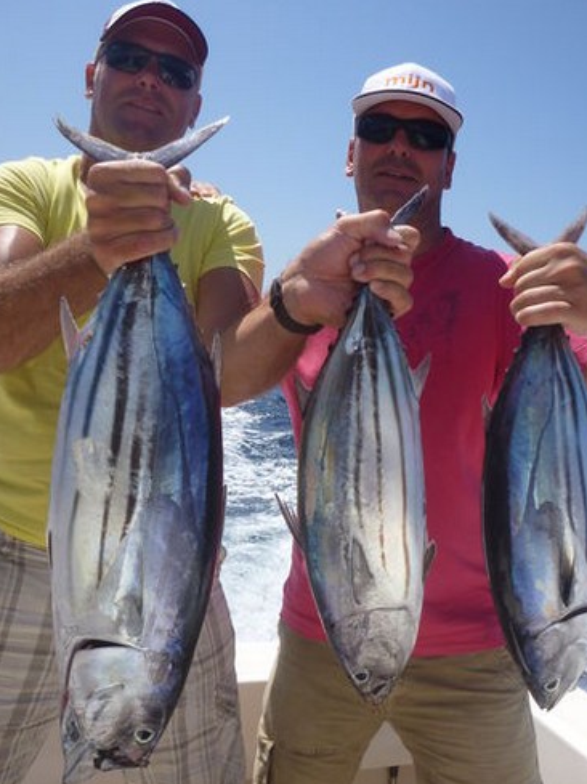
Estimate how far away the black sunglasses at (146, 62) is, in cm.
123.4
